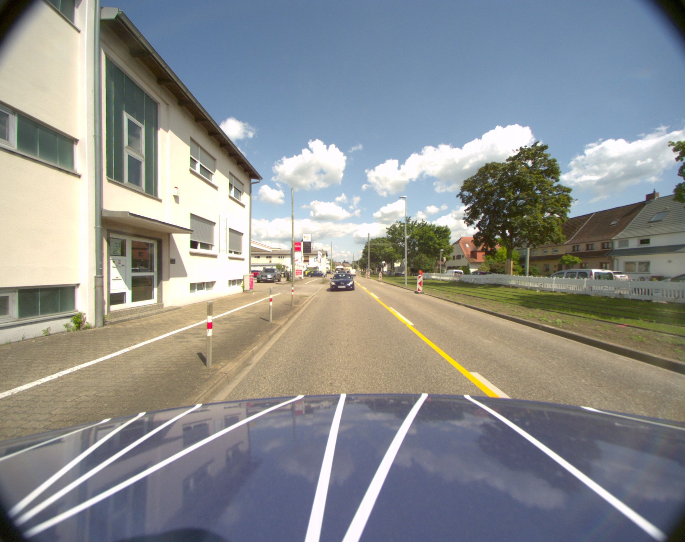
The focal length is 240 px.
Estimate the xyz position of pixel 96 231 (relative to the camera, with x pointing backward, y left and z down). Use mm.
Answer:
(-5587, 5746, -986)

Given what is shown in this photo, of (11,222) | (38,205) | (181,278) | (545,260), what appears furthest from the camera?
(545,260)

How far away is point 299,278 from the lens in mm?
30811

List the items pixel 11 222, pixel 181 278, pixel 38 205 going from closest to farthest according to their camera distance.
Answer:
pixel 11 222
pixel 38 205
pixel 181 278

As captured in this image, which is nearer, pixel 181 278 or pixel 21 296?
pixel 21 296

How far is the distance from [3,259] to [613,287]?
74.3 ft

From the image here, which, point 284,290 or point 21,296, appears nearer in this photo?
point 21,296

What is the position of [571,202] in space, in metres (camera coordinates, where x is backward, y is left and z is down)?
(-21.07, -19.95, -6.24)

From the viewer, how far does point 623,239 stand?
2844 cm

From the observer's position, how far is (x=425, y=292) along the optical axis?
17.6 meters

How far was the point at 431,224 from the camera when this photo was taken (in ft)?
132

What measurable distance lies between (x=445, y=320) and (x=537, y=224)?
16.7 meters

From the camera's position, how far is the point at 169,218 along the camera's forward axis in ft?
27.0

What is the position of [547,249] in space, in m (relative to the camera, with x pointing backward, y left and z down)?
(-39.27, -33.26, -3.95)

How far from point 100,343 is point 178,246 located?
4.52 metres

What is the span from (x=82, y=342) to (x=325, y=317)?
5.95m

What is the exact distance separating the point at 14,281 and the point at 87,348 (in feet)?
5.50

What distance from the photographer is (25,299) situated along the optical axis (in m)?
4.53

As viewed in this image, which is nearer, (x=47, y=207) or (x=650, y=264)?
(x=47, y=207)

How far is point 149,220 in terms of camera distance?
7455 mm

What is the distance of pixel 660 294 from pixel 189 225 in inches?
834

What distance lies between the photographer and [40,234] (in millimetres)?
4725

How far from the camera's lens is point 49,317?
494 cm
